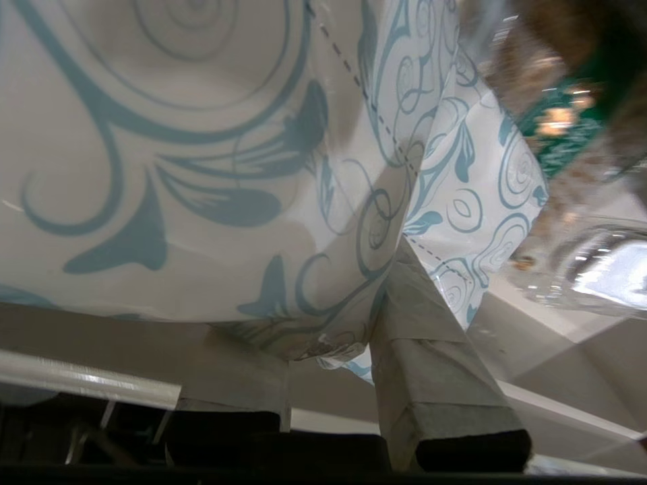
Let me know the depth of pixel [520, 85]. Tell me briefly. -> Pixel [520, 85] has a depth from the camera of 0.321 m.
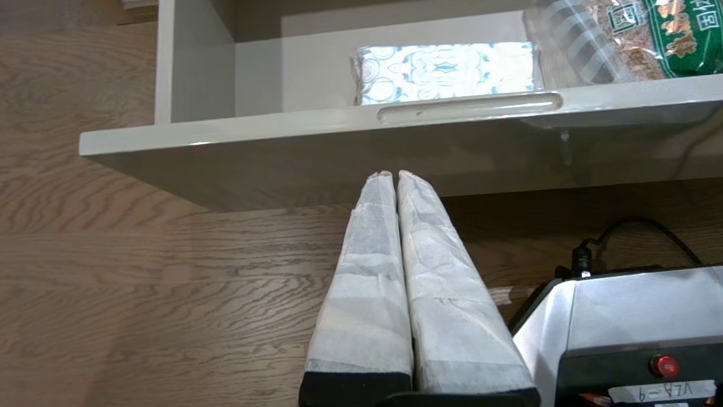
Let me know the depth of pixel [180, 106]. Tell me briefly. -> Pixel [180, 106] has a depth from the camera of 0.394 m.
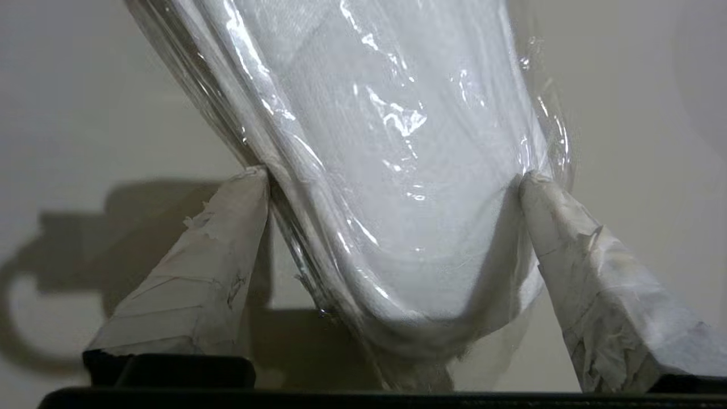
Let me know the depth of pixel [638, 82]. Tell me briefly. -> Pixel [638, 82] has a depth from the camera of 0.178 m.
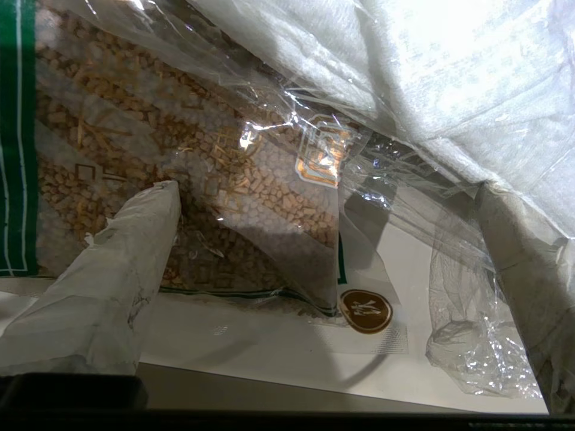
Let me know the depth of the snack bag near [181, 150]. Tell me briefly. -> The snack bag near [181, 150] has a depth from the camera of 0.143 m.
